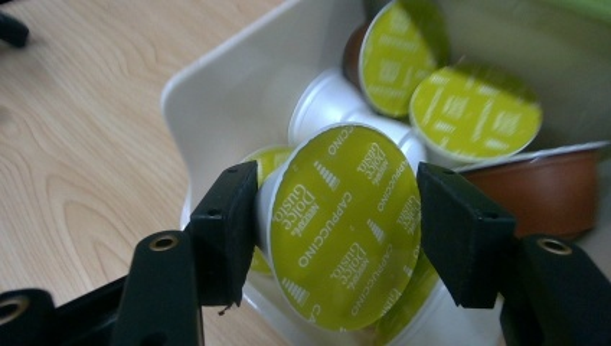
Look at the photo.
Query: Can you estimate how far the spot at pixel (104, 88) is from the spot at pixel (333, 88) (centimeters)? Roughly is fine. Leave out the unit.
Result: 21
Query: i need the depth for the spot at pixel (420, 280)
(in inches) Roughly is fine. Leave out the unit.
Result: 4
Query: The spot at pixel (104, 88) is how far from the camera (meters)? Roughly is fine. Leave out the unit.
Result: 0.26
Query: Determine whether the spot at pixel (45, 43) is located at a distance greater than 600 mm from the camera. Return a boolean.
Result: False
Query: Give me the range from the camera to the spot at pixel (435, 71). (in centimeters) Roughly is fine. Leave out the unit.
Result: 16
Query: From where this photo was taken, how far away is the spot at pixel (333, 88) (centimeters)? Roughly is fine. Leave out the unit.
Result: 16
